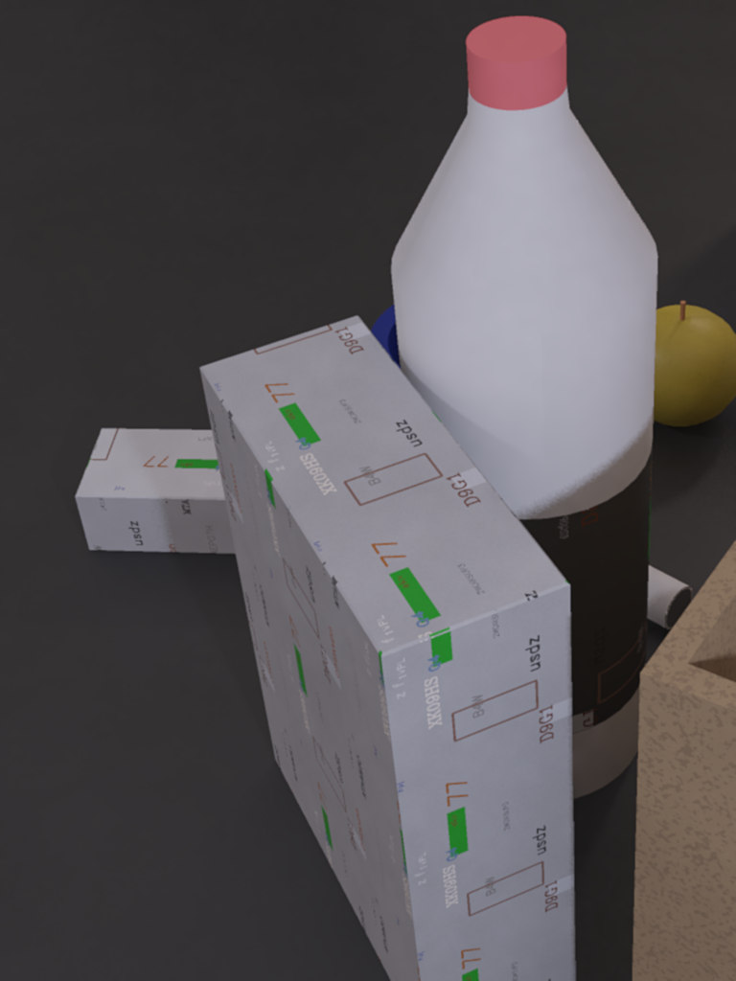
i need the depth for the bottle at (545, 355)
approx. 0.530 m

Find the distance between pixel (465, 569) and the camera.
approx. 0.484 m

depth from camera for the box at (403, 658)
approx. 0.466 m

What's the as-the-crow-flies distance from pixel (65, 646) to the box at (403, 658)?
approx. 0.337 m

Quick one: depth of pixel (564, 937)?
approx. 0.588 m

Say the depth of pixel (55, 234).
approx. 1.039 m

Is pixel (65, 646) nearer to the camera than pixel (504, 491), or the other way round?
pixel (504, 491)

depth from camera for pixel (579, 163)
approx. 0.520 m

